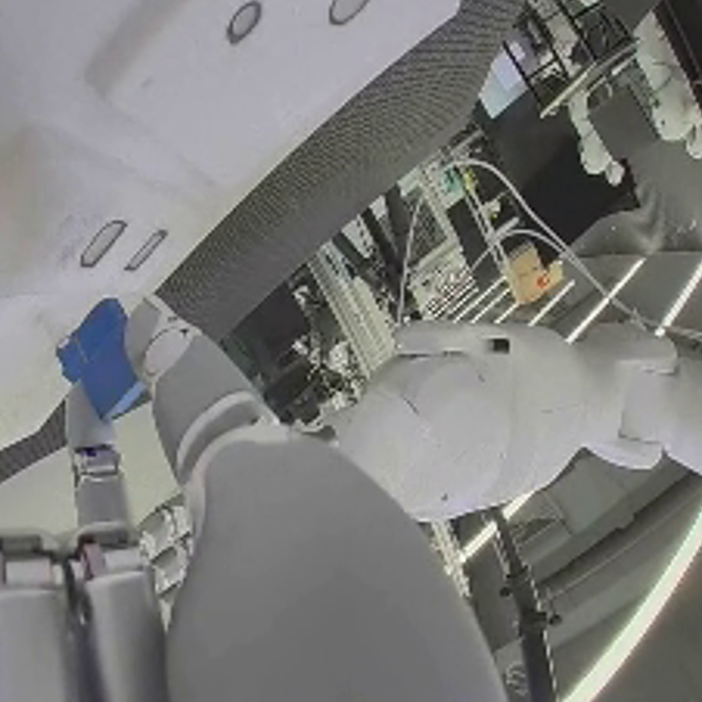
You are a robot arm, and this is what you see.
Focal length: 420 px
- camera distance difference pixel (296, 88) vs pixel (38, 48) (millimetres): 111
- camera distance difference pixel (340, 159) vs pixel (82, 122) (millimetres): 255
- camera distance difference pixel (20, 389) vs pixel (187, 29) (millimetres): 95
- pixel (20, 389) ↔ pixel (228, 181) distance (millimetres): 161
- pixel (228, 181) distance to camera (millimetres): 211
